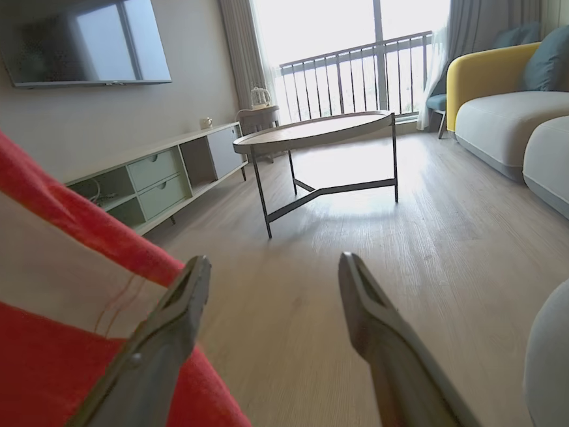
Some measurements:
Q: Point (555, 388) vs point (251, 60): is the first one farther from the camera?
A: No.
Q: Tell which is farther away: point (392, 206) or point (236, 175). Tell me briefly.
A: Of point (392, 206) and point (236, 175), the one farther from the camera is point (236, 175).
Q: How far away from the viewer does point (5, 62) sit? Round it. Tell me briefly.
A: Seen from the camera, point (5, 62) lies at a depth of 1.2 m.
